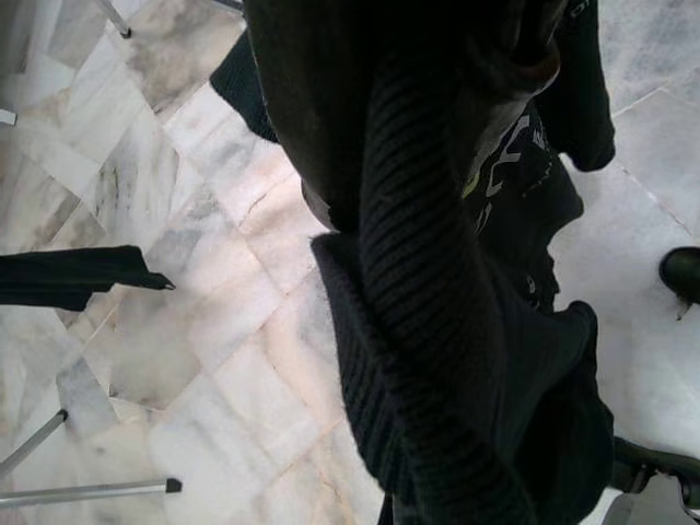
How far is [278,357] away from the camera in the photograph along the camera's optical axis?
2.871 feet

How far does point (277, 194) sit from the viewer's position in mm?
901

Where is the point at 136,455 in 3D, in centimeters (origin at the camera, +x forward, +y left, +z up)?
(104.1, 51.3, -44.9)

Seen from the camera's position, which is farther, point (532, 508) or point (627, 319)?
point (627, 319)

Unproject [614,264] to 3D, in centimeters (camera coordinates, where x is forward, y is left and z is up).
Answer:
(60.5, -37.2, 0.7)

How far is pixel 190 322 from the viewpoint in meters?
0.986

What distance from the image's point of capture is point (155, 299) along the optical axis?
3.421ft

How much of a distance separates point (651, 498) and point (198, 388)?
0.828m

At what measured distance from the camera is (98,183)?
1182 millimetres

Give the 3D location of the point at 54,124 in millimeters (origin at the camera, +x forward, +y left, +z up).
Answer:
(1309, 894, 440)

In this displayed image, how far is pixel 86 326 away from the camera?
115.9 centimetres

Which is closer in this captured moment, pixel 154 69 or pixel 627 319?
pixel 627 319

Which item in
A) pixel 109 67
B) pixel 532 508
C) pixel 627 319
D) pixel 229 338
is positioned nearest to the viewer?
pixel 532 508

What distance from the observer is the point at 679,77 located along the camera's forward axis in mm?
587

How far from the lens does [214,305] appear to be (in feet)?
3.143

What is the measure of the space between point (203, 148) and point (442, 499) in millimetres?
1048

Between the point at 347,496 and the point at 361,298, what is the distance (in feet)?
2.743

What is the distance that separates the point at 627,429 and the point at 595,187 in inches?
13.38

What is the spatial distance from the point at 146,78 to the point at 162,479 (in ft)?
3.237

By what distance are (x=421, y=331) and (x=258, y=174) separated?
2.993 feet

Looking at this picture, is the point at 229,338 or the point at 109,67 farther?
the point at 109,67

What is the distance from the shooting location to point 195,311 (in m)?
0.983

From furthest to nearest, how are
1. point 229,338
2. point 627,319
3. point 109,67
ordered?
point 109,67
point 229,338
point 627,319
